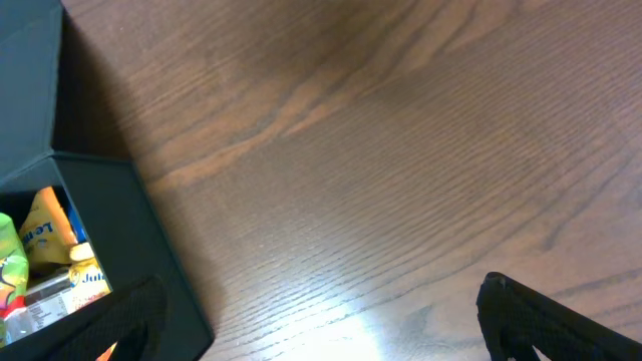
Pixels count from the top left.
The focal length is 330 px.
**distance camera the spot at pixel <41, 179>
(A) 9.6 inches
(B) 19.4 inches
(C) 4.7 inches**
(A)

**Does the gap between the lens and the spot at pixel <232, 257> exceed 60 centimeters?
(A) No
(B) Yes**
(A)

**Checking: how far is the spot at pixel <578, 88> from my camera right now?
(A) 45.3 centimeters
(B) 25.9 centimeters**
(B)

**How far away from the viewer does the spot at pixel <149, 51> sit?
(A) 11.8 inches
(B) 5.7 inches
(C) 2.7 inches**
(A)

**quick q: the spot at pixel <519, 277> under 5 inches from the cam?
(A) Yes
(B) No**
(B)

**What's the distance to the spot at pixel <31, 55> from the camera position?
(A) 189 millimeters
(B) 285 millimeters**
(B)

